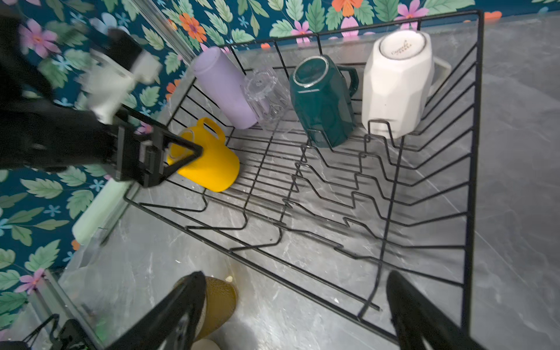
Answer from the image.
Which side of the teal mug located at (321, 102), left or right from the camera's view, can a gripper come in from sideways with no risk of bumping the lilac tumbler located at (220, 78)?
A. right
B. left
A
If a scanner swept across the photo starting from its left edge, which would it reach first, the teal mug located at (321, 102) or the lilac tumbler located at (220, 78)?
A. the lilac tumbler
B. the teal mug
A
